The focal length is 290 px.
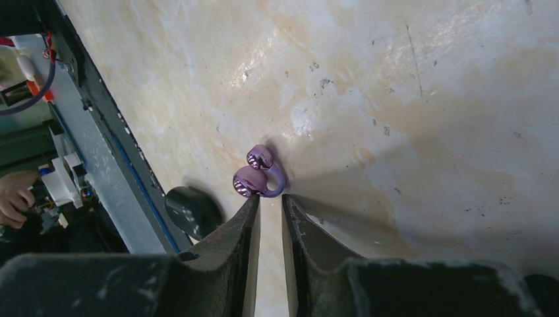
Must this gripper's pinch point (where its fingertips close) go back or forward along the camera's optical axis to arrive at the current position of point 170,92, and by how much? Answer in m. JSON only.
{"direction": "forward", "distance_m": 0.053}

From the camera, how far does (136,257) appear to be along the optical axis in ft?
0.110

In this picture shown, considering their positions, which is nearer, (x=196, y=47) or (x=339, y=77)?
(x=339, y=77)

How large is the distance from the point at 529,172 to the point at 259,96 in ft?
0.333

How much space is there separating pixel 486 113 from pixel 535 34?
0.062ft

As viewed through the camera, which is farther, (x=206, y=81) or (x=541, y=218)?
(x=206, y=81)

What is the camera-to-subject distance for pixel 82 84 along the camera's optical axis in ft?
1.219

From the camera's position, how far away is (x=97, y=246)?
3.079 ft

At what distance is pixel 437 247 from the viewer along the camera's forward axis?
0.098 meters

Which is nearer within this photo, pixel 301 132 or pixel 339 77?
pixel 339 77

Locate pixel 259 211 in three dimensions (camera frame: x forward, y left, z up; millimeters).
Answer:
(132, 9, -24)

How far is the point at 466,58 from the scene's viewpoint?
0.070m

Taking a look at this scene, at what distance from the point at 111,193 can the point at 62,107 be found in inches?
8.15

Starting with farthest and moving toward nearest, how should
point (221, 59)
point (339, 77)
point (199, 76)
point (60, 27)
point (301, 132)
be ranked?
point (60, 27) → point (199, 76) → point (221, 59) → point (301, 132) → point (339, 77)

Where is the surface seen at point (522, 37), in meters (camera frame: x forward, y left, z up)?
(0.062, -0.053, 0.027)

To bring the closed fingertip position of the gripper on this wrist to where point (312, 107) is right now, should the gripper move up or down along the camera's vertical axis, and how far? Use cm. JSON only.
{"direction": "up", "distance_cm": 4.1}

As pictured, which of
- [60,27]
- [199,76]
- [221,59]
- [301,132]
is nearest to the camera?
[301,132]

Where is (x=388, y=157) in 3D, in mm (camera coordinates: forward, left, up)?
(98, -37, 1)

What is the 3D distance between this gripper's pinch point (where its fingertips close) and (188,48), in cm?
9.8

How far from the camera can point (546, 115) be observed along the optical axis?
6.4 centimetres

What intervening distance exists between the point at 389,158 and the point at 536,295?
5.2cm

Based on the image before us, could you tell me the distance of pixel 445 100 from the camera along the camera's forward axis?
3.05 inches

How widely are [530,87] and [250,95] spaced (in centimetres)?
10.4

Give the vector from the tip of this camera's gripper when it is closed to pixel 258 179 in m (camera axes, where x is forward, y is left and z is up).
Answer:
(-0.004, 0.007, 0.011)

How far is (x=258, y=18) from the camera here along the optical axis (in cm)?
11.4

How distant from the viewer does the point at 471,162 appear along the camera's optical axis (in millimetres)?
79
